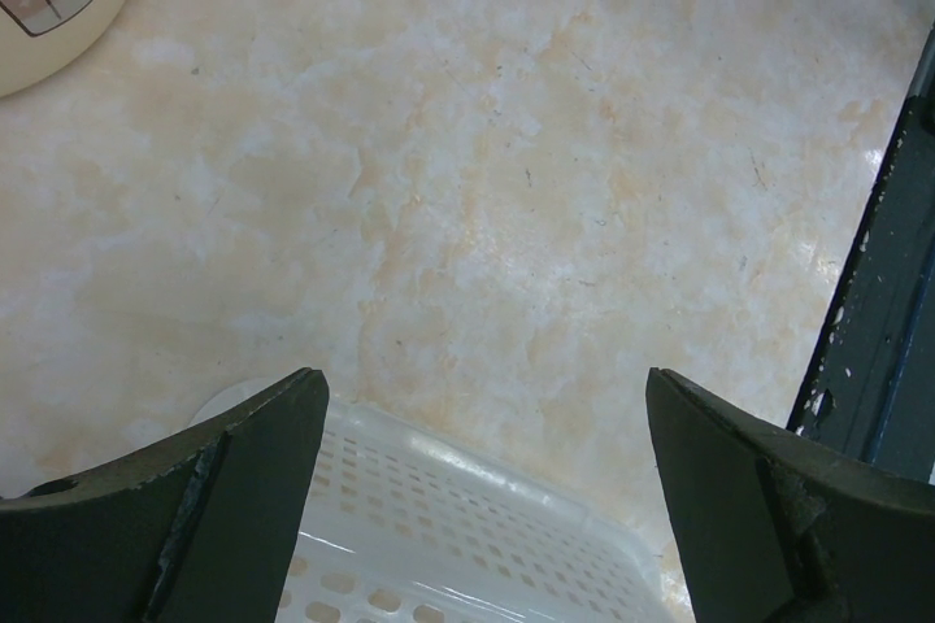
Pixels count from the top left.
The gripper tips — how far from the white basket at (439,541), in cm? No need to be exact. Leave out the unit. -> 8
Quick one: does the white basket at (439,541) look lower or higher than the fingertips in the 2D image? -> lower
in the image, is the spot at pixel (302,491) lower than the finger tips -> yes
